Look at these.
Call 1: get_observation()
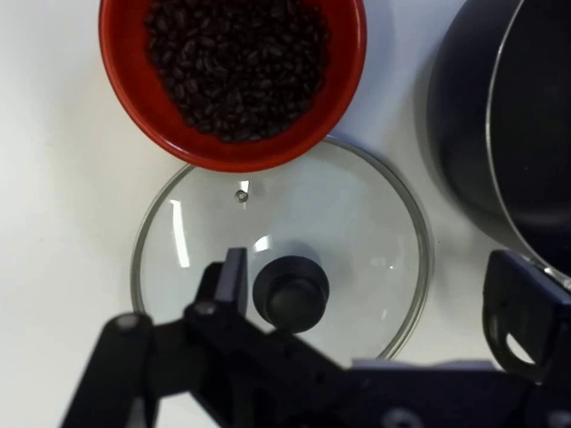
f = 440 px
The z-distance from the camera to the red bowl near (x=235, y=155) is 29.3 cm.
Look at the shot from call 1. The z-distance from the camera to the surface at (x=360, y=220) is 36.6 cm.
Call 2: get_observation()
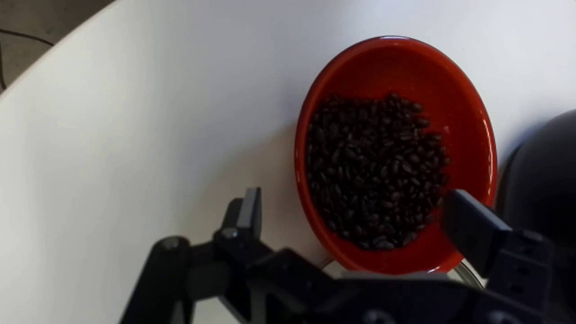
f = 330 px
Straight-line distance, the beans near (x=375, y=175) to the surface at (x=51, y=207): 21.4 cm.
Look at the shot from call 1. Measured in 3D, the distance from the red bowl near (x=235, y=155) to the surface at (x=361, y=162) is 11.3 cm.
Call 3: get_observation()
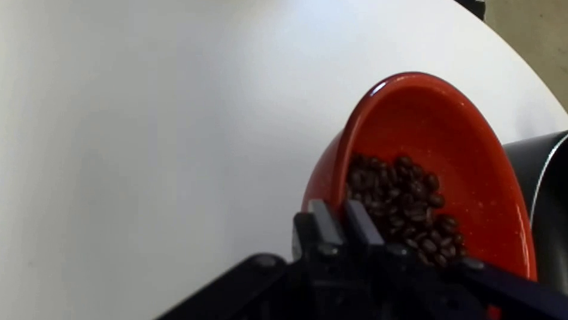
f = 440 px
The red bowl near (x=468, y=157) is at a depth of 24.7 cm.
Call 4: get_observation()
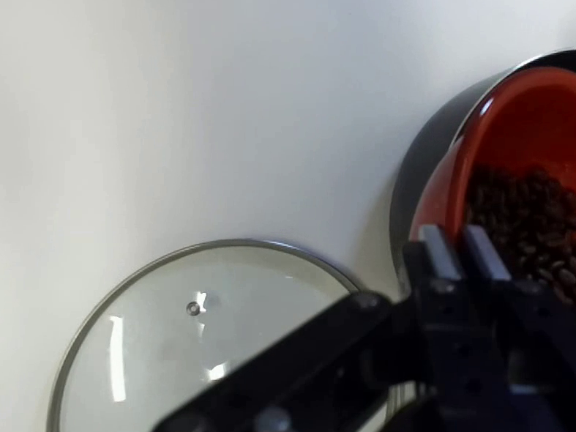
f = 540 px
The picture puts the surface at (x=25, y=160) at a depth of 38.2 cm.
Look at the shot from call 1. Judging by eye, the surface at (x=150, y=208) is 33.6 cm from the camera.
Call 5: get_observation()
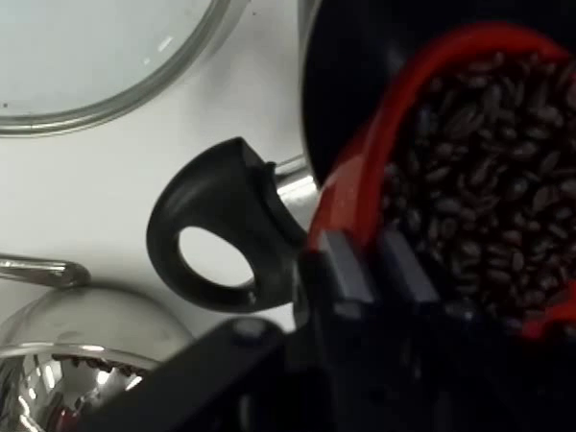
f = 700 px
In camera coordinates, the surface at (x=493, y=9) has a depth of 30.5 cm.
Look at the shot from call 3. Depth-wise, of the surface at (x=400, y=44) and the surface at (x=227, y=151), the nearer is the surface at (x=227, y=151).
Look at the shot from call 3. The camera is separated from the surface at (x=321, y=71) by 36.3 cm.
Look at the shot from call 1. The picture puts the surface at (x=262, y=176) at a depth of 34.5 cm.
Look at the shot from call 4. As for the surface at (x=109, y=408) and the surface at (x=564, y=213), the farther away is the surface at (x=109, y=408).
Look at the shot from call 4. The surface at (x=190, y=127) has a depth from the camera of 39.9 cm.
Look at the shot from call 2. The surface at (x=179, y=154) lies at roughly 22.0 cm from the camera.
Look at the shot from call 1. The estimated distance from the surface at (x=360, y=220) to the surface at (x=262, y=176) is 9.1 cm.
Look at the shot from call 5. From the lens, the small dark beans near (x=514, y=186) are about 21.0 cm away.
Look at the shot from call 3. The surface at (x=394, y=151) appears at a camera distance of 25.3 cm.
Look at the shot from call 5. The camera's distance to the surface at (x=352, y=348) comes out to 11.6 cm.
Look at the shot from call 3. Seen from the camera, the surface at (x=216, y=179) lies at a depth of 29.7 cm.
